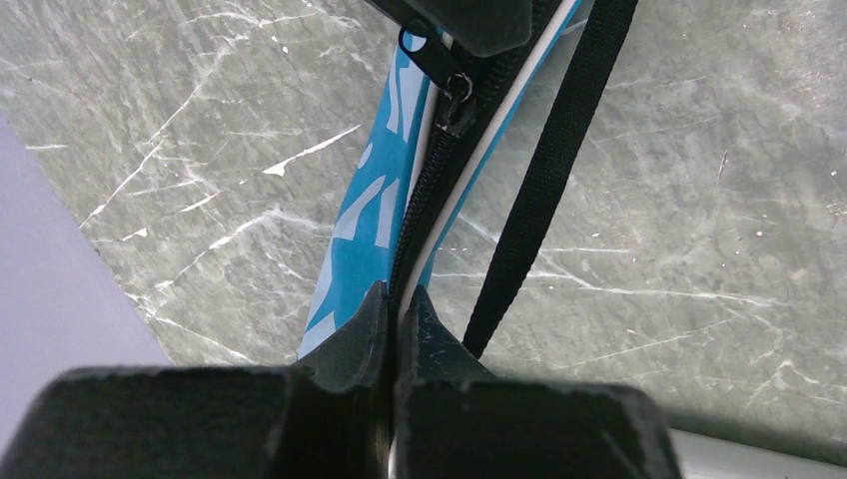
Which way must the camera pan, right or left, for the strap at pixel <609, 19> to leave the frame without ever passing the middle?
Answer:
Left
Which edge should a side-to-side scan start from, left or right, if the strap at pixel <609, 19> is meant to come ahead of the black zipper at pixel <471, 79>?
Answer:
Right
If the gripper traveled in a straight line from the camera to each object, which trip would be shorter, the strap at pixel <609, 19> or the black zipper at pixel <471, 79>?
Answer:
The black zipper
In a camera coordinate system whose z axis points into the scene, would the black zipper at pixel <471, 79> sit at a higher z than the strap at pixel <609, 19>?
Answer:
No
